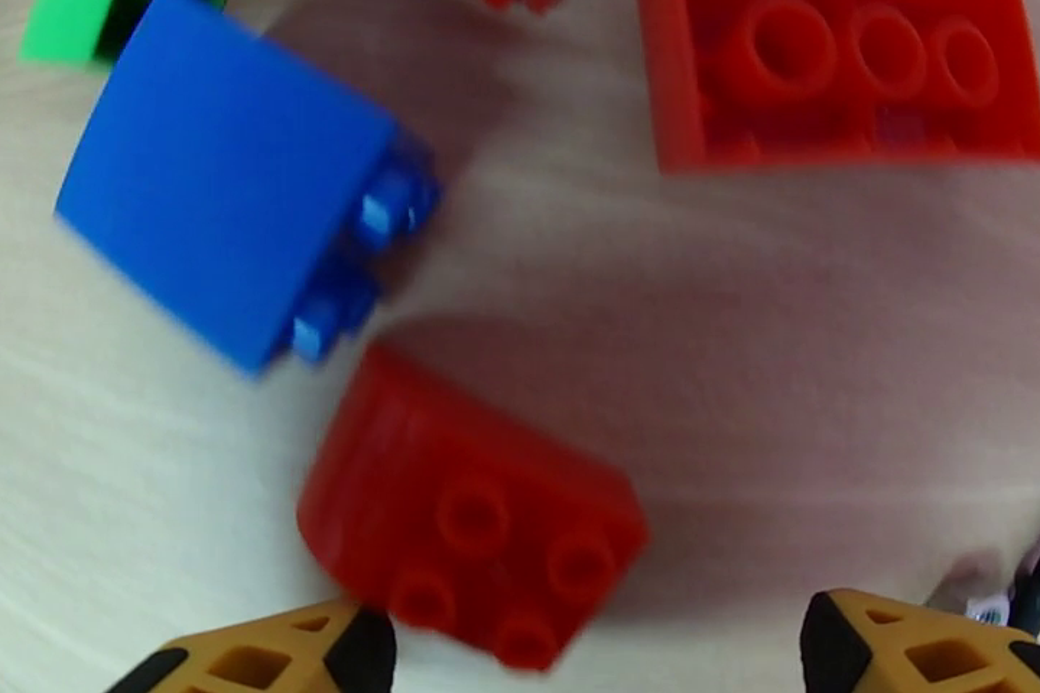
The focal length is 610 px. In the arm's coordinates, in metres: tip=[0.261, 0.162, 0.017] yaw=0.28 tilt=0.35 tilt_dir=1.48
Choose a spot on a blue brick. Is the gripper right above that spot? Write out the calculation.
Blue brick: at (224, 194)
Going straight down, the gripper lands at: (592, 595)
Gap right in the picture: about -0.042 m
Gap up in the picture: about 0.069 m
Picture right, in the arm's axes = (cos(yaw), sin(yaw)) = (cos(0.28), sin(0.28)) = (0.961, 0.276)
Picture up, in the arm's axes = (-sin(yaw), cos(yaw)) = (-0.276, 0.961)
Move = gap right * picture right + gap up * picture up = -0.042 * (0.961, 0.276) + 0.069 * (-0.276, 0.961) = (-0.059, 0.055) m
Goal = tip + move = (0.261, 0.162) + (-0.059, 0.055) = (0.202, 0.217) m
Distance to move = sqrt((-0.059)^2 + 0.055^2) = 0.081 m
Lined up (within 0.02 m)? 0.081 >= 0.02, so no
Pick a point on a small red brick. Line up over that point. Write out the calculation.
Small red brick: at (470, 526)
Going straight down, the gripper lands at: (592, 595)
Gap right in the picture: about -0.018 m
Gap up in the picture: about 0.027 m
Picture right, in the arm's axes = (cos(yaw), sin(yaw)) = (cos(0.28), sin(0.28)) = (0.961, 0.276)
Picture up, in the arm's axes = (-sin(yaw), cos(yaw)) = (-0.276, 0.961)
Move = gap right * picture right + gap up * picture up = -0.018 * (0.961, 0.276) + 0.027 * (-0.276, 0.961) = (-0.025, 0.021) m
Goal = tip + move = (0.261, 0.162) + (-0.025, 0.021) = (0.236, 0.183) m
Distance to move = sqrt((-0.025)^2 + 0.021^2) = 0.033 m
Lined up before the move (within 0.02 m)? 0.033 >= 0.02, so no
